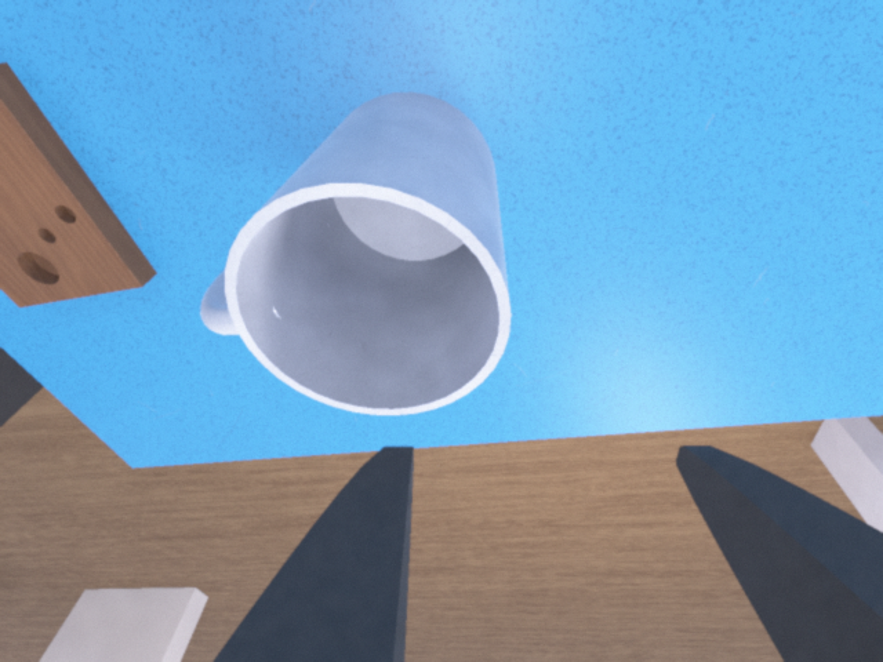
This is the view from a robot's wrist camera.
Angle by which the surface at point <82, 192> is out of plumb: 1°
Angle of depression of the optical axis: 51°
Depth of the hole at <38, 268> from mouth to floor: 9 millimeters
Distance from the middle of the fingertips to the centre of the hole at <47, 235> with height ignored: 228 millimeters
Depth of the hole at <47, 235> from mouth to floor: 5 millimeters
